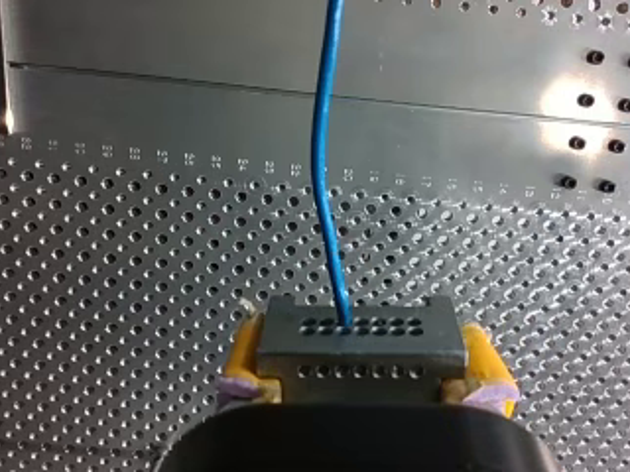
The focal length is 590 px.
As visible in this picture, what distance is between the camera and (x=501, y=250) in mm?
458

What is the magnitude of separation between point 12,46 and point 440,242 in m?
0.342

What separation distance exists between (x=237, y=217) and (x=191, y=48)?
126 millimetres

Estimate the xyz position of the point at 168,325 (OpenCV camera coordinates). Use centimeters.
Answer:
(-11.9, 7.3, 49.2)

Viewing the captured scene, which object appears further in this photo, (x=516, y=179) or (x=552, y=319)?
(x=552, y=319)

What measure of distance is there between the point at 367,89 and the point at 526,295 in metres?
0.207

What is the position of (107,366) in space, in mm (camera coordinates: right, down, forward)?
(-173, 109, 506)

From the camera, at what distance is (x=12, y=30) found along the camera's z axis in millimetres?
436

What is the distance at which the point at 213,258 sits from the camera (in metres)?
0.474

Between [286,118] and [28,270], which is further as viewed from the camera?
[28,270]

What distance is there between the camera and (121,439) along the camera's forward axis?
525 mm

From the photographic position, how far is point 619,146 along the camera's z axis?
0.430 metres

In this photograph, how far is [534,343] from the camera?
18.84 inches

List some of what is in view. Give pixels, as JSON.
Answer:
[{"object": "cable", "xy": [323, 148]}, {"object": "grey connector", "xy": [359, 335]}]

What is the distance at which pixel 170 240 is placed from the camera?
472mm

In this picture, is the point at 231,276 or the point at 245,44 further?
the point at 231,276

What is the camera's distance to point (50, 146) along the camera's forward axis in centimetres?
45.8
